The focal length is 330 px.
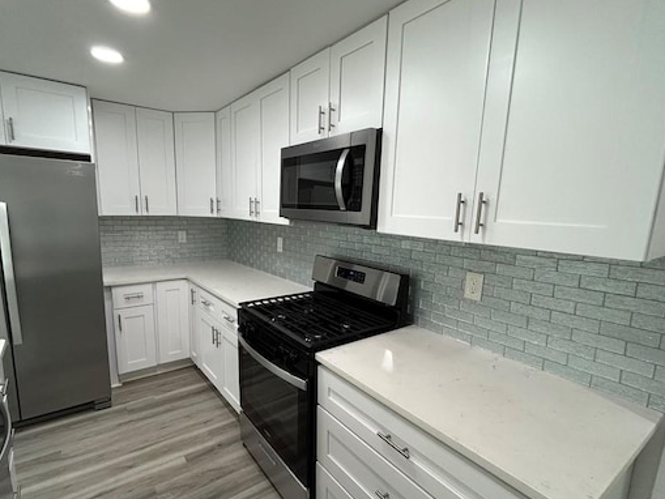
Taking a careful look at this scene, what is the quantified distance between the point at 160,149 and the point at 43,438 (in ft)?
7.73

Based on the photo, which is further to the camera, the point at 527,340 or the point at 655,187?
the point at 527,340

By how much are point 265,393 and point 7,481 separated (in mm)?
1025

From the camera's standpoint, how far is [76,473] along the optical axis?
181cm

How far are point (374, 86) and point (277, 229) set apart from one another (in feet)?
5.10

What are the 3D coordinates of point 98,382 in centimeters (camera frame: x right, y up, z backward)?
(-175, -100, -237)

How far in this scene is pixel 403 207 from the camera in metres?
1.43

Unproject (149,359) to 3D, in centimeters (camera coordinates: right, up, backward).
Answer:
(-161, -97, -281)

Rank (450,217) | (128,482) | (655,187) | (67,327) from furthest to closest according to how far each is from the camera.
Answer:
(67,327) → (128,482) → (450,217) → (655,187)

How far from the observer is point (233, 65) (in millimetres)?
2026

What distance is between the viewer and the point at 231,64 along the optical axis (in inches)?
79.1

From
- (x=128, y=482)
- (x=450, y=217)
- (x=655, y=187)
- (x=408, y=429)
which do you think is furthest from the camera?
(x=128, y=482)

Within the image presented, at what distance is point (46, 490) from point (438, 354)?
2.21m

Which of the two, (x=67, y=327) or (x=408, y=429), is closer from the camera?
(x=408, y=429)

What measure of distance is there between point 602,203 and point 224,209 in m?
2.66

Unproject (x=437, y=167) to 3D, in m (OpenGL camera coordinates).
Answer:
(0.39, 0.30, -1.31)

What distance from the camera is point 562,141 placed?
1.01m

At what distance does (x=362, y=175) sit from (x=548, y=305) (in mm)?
907

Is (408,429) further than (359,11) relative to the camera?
No

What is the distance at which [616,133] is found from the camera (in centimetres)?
91

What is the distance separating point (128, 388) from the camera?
2.70 meters

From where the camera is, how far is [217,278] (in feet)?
9.16

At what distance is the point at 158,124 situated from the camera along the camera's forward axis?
9.64 feet
